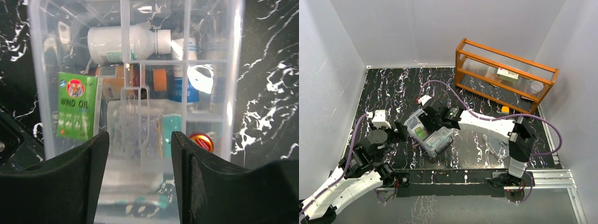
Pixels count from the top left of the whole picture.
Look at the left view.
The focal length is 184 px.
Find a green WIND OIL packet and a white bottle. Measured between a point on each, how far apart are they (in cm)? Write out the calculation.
Green WIND OIL packet: at (77, 112), depth ~ 15.3 cm
White bottle: at (109, 42), depth ~ 22.1 cm
Offset across the image ~ 8.7 cm
Depth offset = 22.1 - 15.3 = 6.8 cm
Total distance = sqrt(offset across the image**2 + depth offset**2) = sqrt(8.7**2 + 6.8**2) = 11.0 cm
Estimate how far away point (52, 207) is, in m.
0.06
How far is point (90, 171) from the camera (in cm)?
9.8
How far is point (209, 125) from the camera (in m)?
0.16
